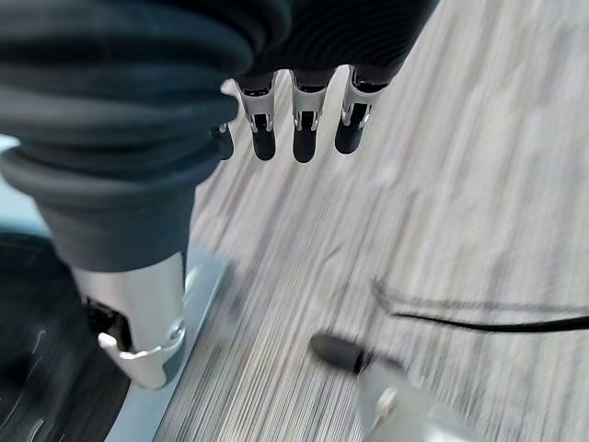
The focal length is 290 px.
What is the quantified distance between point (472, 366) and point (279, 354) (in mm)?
360

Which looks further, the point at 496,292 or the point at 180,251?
the point at 496,292

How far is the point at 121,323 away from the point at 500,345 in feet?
2.171

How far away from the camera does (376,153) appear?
688 millimetres

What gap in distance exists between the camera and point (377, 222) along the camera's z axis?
642mm

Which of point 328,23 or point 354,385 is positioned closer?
point 328,23

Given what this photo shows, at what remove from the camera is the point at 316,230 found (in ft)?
2.167

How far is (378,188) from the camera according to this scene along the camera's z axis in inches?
26.16

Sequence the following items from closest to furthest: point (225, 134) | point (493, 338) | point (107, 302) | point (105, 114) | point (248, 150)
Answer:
point (105, 114) < point (107, 302) < point (225, 134) < point (493, 338) < point (248, 150)

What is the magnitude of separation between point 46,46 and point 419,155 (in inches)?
29.16

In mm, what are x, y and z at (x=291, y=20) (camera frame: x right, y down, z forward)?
(2, -45, 62)

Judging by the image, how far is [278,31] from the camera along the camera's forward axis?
6.2 cm

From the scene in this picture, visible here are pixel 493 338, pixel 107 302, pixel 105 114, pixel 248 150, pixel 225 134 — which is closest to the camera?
pixel 105 114

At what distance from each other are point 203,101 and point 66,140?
2.3 cm

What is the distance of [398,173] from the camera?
66.5 cm

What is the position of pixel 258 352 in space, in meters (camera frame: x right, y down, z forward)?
(-0.046, 0.248, 0.612)

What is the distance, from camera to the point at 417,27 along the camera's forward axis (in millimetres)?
71

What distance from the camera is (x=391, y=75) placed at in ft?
0.336

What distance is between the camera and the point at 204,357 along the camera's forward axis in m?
0.633

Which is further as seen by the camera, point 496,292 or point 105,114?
point 496,292

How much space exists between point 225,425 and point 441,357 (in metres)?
0.443

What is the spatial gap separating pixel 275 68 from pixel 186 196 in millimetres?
45

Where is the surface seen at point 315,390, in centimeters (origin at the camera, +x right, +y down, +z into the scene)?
(7.0, 30.8, 57.3)
